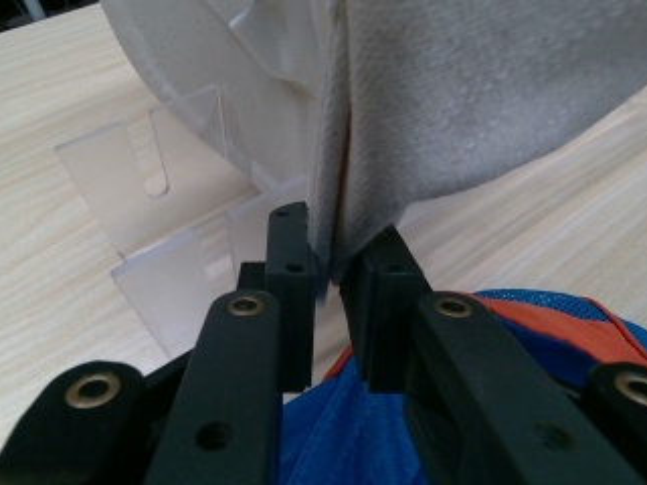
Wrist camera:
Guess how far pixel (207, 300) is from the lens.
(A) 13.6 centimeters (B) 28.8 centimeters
A

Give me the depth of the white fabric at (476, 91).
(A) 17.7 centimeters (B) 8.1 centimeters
B

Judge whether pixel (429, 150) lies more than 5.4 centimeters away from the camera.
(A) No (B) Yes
B

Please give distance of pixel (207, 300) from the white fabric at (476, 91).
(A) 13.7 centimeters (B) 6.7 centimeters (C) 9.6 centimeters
C

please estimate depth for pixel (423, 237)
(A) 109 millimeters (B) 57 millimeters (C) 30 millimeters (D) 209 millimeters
D

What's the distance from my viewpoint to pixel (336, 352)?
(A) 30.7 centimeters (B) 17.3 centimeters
B

